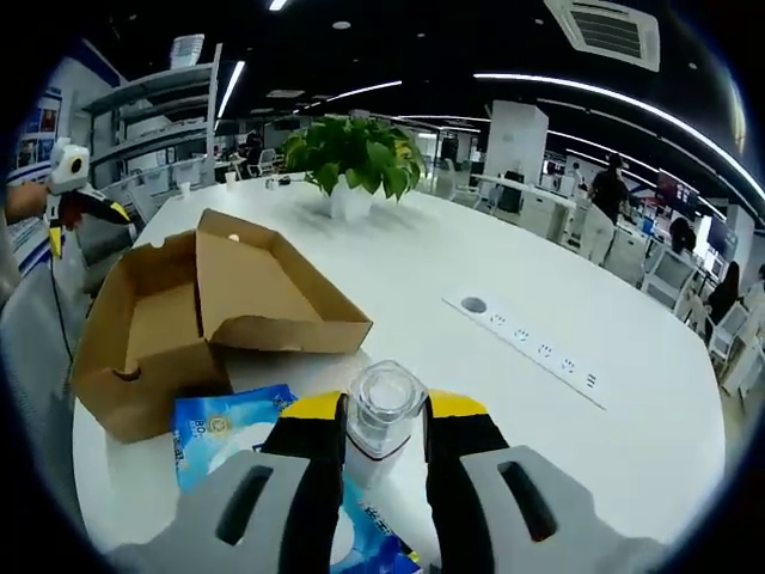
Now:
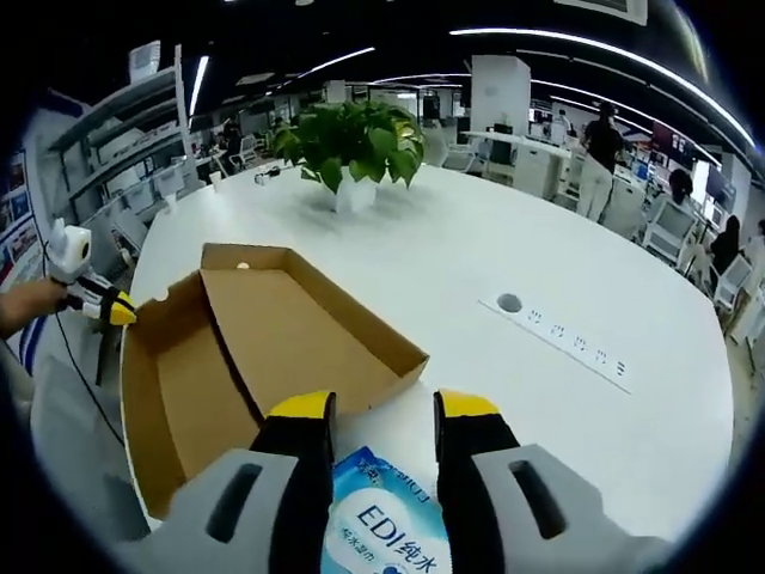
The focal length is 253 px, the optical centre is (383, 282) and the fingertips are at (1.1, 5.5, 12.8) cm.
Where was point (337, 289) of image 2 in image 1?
[310, 267]
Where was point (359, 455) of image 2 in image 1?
[275, 389]
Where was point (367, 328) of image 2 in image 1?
[329, 298]
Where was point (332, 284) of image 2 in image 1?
[307, 262]
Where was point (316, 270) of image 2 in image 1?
[296, 251]
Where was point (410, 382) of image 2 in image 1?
[352, 348]
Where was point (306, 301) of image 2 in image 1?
[282, 279]
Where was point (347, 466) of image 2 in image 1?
[258, 397]
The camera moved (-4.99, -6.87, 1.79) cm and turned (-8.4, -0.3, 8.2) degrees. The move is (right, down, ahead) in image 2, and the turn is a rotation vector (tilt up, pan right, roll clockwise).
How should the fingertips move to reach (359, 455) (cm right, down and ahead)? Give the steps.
Same point in image 1: (275, 389)
Lens distortion: too large to triangulate
Estimated depth: about 16.6 cm
Right of the camera: about -2.0 cm
Down from the camera: about 13.7 cm
Offset = (right, down, depth) - fingertips = (-2.0, 13.7, 16.6) - (1.1, 5.5, 12.8) = (-3.1, 8.2, 3.8) cm
Would the fingertips close on that exact spot? no
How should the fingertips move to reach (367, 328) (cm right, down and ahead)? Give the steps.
Same point in image 1: (329, 298)
Lens distortion: small
With the camera's turn undone = (329, 298) rotated by (8.4, 0.3, -8.2) degrees = (331, 268)
Disparity in y = 268 - 328 = -60 px
Pixels from centre = 268 - 282 = -14 px
Depth = (focal length * move down - pixels from centre * move ahead) / disparity = (253 * (-6.87) - (-14) * 1.79) / (-60) = (-1738.11 - (-25.06)) / (-60) = -1713.05 / (-60) = 28.6 cm
Right of the camera = (x - centre x) * depth / focal length = (367 - 383) * 28.6 / 253 = -1.8 cm
Down from the camera = (y - centre y) * depth / focal length = (328 - 282) * 28.6 / 253 = 5.2 cm
Offset = (right, down, depth) - fingertips = (-1.8, 5.2, 28.6) - (1.1, 5.5, 12.8) = (-2.9, -0.3, 15.8) cm
Would the fingertips close on that exact spot? no
